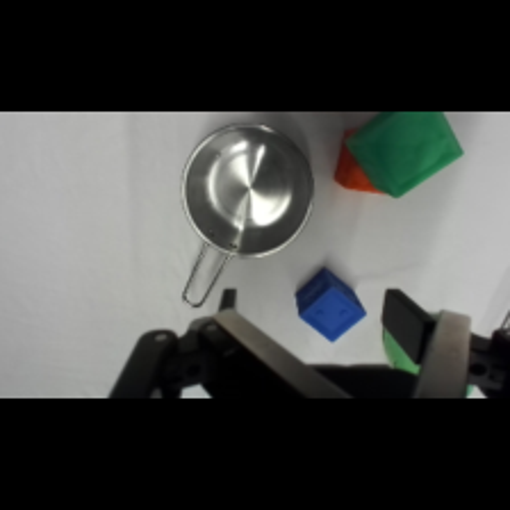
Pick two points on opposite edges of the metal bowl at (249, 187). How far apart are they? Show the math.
True span ≈ 13.5 cm
Edge pixels: (186, 206), (313, 199)
Apparent span = √((313 - 186)² + (206 - 199)²) = 127 px
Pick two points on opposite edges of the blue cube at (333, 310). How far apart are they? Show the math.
True span ≈ 7.2 cm
Edge pixels: (306, 283), (349, 326)
Apparent span = √((349 - 306)² + (326 - 283)²) = 61 px
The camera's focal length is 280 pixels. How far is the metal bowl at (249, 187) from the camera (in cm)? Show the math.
Depth = focal length × true span / apparent span = 280 × 13.5 / 127 = 29.8 cm
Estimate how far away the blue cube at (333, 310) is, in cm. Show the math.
Depth = focal length × true span / apparent span = 280 × 7.2 / 61 = 33.0 cm
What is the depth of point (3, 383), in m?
0.448
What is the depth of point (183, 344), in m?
0.104
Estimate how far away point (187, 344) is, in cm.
10.3
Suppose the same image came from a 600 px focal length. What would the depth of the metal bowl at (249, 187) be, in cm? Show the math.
Depth = focal length × true span / apparent span = 600 × 13.5 / 127 = 63.8 cm
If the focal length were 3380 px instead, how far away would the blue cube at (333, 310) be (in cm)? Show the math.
Depth = focal length × true span / apparent span = 3380 × 7.2 / 61 = 399.0 cm
